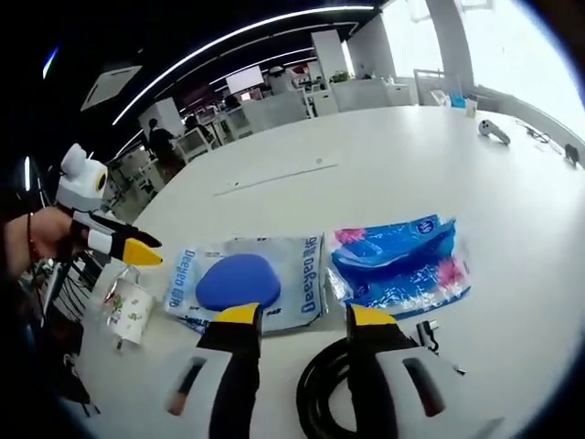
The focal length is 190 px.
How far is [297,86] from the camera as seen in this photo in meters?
2.148

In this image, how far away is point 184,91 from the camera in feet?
12.012

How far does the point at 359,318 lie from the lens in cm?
8.8

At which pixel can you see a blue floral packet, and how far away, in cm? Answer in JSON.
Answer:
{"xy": [402, 263], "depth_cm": 15.5}

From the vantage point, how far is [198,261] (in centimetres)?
24.6

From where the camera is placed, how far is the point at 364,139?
1.517 ft

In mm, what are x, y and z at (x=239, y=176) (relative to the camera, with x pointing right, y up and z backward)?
(-164, 123, -483)

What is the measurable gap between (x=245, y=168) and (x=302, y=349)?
0.484 m

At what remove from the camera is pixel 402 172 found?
0.303 metres

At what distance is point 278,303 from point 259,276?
1.60 inches

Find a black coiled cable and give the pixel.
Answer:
(315, 402)

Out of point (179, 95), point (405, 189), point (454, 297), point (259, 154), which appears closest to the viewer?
point (454, 297)

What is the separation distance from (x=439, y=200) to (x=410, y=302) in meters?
0.169

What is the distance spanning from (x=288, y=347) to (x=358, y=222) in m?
0.169

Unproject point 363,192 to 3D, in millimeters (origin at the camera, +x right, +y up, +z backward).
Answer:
(97, 46, -286)

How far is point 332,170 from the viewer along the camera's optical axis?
1.204 ft

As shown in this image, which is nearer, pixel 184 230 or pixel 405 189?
pixel 405 189

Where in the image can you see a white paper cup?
[128, 313]

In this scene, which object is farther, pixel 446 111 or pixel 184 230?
pixel 446 111

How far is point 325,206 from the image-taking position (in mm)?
285
